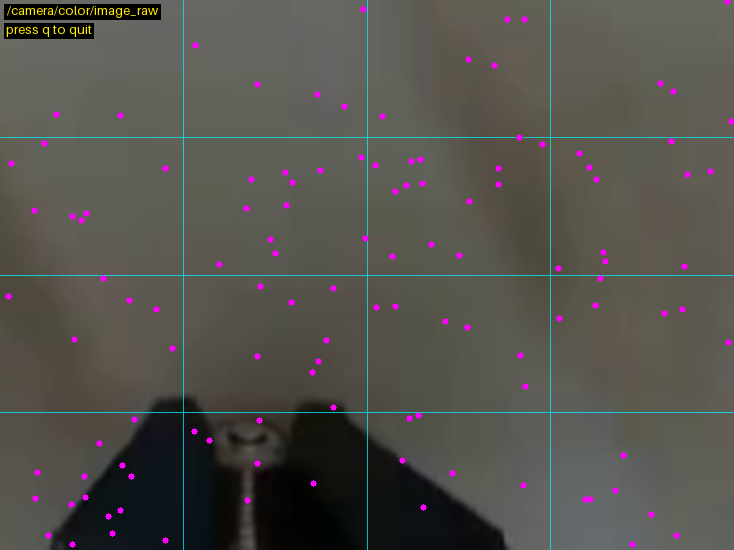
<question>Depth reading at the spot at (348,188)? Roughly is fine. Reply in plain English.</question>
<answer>I'd say 0.11 m.</answer>
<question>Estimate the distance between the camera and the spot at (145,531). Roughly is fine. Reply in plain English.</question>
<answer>Roughly 0.07 m.</answer>
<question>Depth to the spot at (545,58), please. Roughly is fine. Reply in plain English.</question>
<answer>Depth: 0.10 m.</answer>
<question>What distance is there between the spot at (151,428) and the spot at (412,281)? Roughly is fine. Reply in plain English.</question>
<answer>0.03 m or so.</answer>
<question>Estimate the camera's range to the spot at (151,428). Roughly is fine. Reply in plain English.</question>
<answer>Depth: 0.09 m.</answer>
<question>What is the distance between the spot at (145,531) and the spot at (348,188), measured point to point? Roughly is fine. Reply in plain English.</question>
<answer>Estimated: 0.04 m.</answer>
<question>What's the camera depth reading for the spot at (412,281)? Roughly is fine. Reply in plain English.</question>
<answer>It's about 0.11 m away.</answer>
